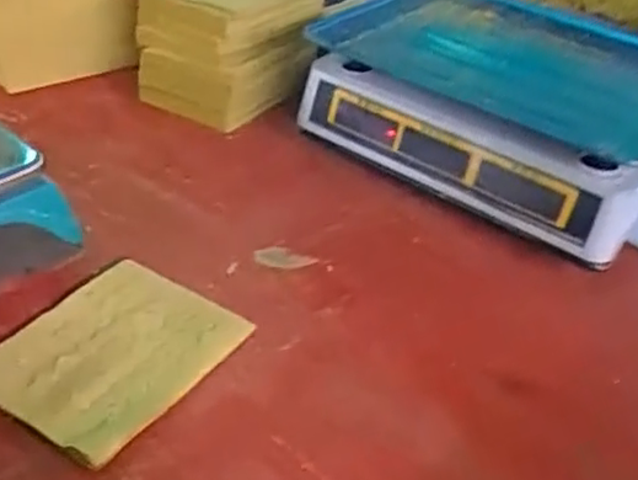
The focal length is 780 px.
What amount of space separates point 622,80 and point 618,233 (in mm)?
166

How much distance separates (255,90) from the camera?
793 millimetres

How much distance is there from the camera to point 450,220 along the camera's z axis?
0.667 meters

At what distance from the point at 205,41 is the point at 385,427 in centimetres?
42.6

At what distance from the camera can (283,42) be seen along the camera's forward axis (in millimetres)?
794

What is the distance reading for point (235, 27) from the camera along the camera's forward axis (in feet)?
2.432

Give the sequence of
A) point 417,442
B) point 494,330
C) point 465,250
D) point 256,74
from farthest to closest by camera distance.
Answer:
point 256,74
point 465,250
point 494,330
point 417,442

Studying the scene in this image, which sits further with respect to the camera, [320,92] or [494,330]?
[320,92]

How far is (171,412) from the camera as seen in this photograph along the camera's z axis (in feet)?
1.599

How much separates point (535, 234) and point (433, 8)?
1.004 feet

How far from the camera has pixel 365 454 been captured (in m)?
0.477

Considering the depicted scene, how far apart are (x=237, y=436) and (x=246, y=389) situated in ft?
0.137

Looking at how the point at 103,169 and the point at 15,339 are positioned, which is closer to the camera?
the point at 15,339

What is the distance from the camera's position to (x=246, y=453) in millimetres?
467

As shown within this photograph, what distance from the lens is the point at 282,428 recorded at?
48.4 cm

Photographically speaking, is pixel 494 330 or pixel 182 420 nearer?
pixel 182 420

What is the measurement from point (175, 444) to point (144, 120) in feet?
1.362

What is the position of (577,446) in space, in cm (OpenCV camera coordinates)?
(16.4, 13.1, 49.6)

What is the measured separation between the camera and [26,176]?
20.47 inches

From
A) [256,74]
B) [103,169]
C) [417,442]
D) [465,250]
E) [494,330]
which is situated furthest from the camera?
[256,74]

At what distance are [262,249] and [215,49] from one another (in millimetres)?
226

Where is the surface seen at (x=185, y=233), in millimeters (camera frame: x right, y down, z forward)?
(-112, -6, 644)

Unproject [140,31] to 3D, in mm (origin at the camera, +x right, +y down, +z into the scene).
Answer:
(-183, -214, 790)
